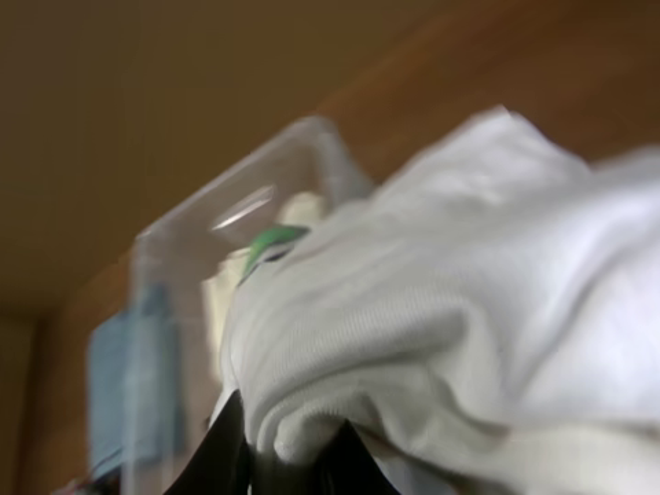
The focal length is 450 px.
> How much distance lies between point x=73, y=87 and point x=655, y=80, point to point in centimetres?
Roughly 53.1 cm in a straight line.
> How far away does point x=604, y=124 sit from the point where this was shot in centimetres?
It's 36.6 cm away.
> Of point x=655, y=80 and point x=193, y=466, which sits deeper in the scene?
Point x=655, y=80 lies farther out.
